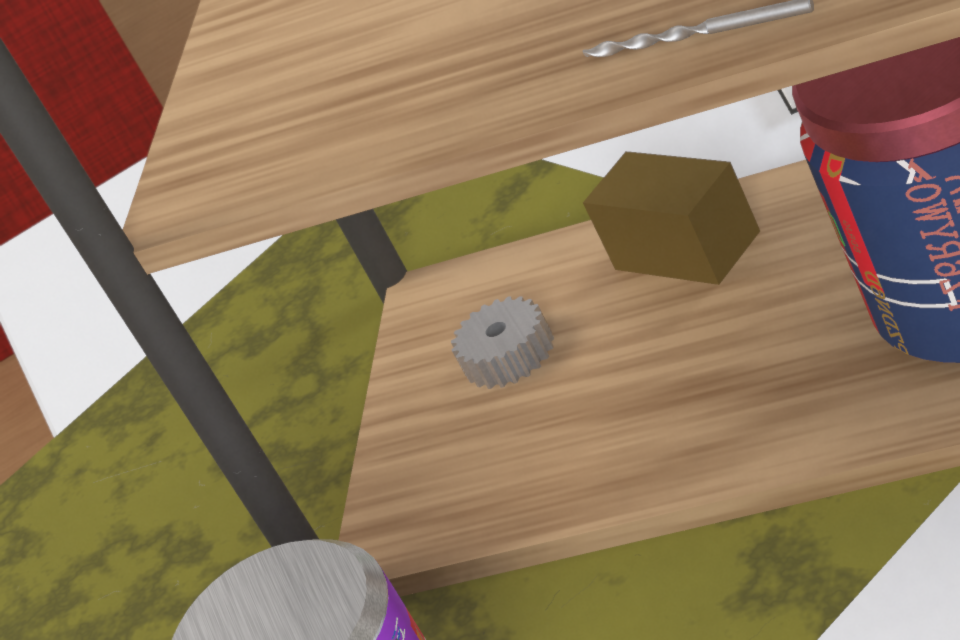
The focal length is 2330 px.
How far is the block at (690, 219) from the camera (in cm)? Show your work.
Physical span ≈ 6.3 cm
Opposite edges: (586, 209), (758, 226)
Apparent span = √((758 - 586)² + (226 - 209)²) = 173 px
Depth = focal length · physical span / apparent span = 2330 · 6.3 / 173 = 84.8 cm
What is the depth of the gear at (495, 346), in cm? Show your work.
Physical span ≈ 3.5 cm
Opposite edges: (460, 365), (545, 319)
Apparent span = √((545 - 460)² + (365 - 319)²) = 97 px
Depth = focal length · physical span / apparent span = 2330 · 3.5 / 97 = 84.1 cm
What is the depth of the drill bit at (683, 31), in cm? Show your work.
Physical span ≈ 7.0 cm
Opposite edges: (583, 53), (813, 3)
Apparent span = √((813 - 583)² + (53 - 3)²) = 235 px
Depth = focal length · physical span / apparent span = 2330 · 7.0 / 235 = 69.4 cm
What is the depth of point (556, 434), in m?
0.813
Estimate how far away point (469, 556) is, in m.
0.783
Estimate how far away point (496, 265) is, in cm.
90.6
